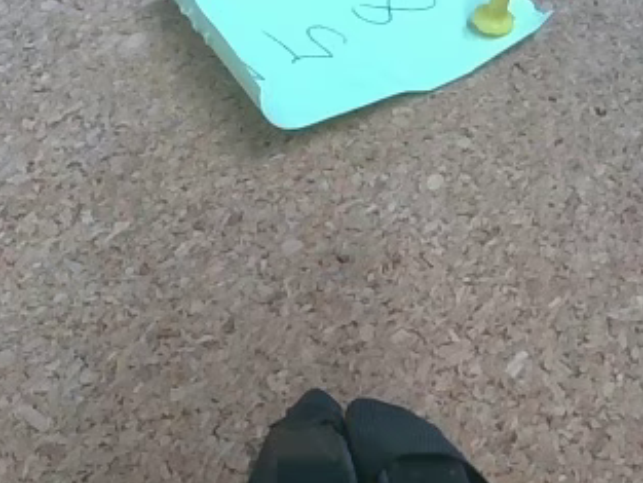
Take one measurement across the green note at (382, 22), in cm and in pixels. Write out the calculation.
Real size: about 6.8 cm
Edges: (184, 16), (539, 28)
Apparent size = sqrt((539 - 184)^2 + (28 - 16)^2) = 355 px
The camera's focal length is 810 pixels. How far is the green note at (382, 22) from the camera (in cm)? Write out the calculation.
Depth = focal length * real size / apparent size = 810 * 6.8 / 355 = 15.5 cm
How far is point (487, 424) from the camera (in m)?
0.107
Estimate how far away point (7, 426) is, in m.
0.105
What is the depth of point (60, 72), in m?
0.145
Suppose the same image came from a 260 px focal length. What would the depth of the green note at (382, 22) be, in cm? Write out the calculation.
Depth = focal length * real size / apparent size = 260 * 6.8 / 355 = 5.0 cm
